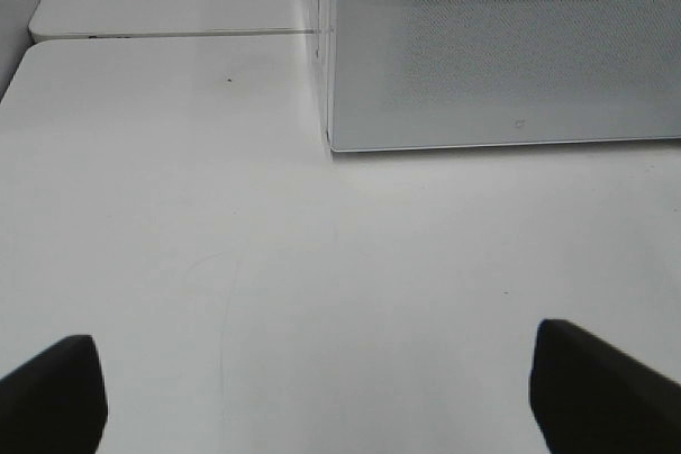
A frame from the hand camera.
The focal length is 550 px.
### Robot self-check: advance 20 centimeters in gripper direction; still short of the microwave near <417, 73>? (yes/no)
yes

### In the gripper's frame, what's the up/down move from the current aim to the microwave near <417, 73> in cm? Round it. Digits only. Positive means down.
-4

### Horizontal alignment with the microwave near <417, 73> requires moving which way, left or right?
right

